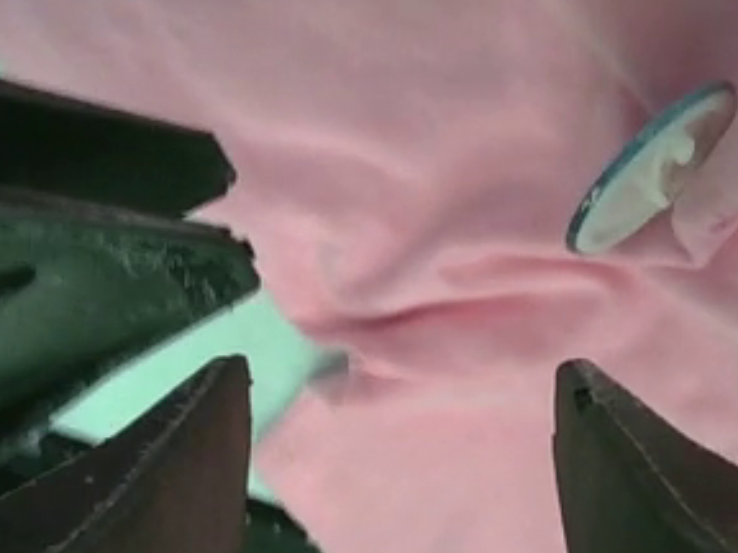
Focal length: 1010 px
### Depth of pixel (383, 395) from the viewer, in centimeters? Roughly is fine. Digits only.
28

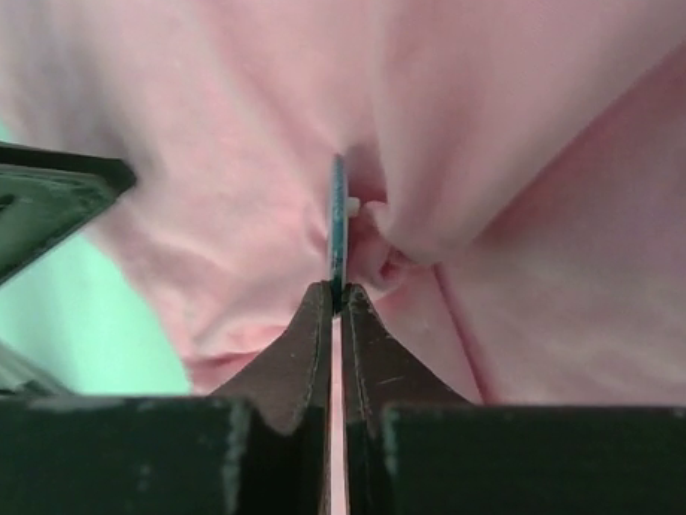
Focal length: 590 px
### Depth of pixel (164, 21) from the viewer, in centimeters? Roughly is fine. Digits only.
21

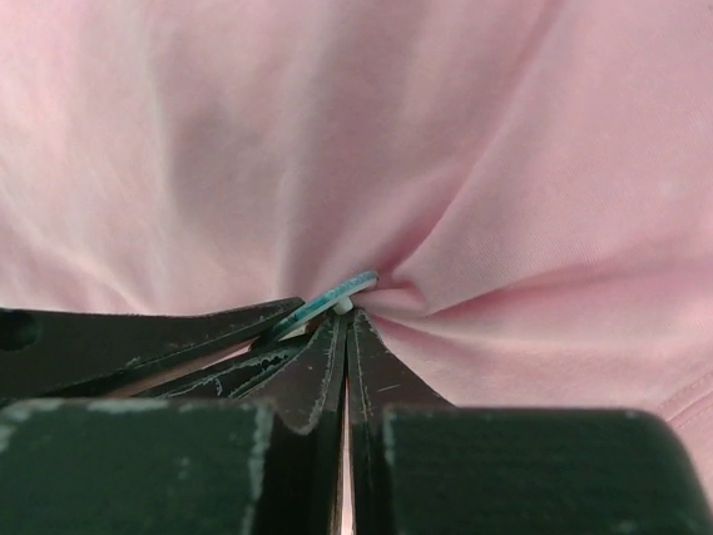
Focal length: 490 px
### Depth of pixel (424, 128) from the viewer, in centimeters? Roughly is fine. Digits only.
14

